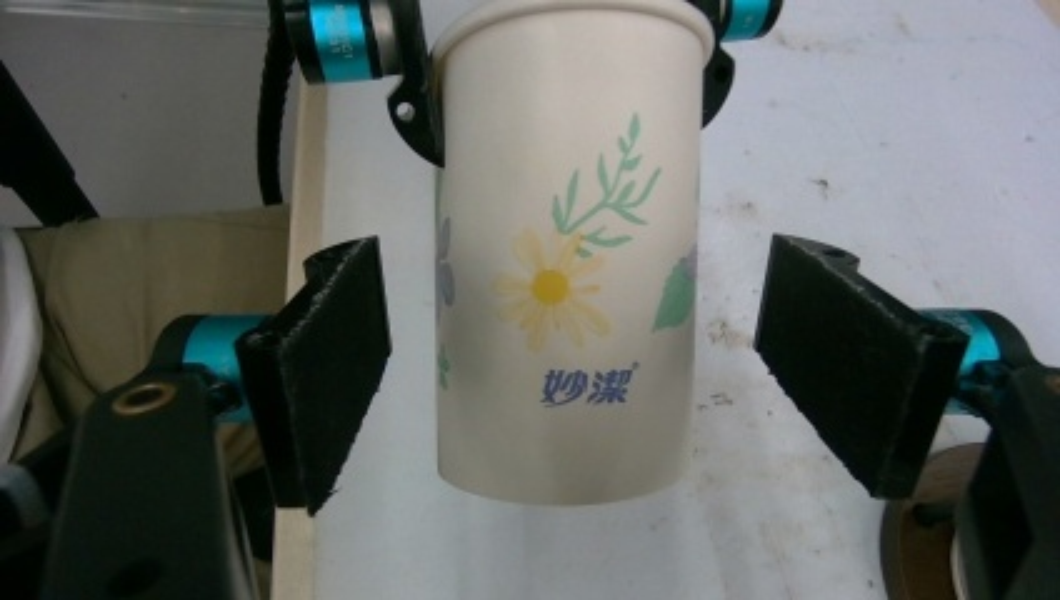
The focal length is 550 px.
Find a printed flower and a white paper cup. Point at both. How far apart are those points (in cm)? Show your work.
Printed flower: at (543, 293), depth ≈ 8.3 cm
White paper cup: at (571, 73), depth ≈ 7.9 cm
Difference across the image ≈ 3.2 cm
Depth difference = 8.3 - 7.9 = 0.4 cm
Distance = sqrt(difference across the image^2 + depth difference^2) = sqrt(3.2^2 + 0.4^2) = 3.2 cm
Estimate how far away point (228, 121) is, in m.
1.06
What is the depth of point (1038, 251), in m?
0.29
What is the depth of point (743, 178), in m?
0.29
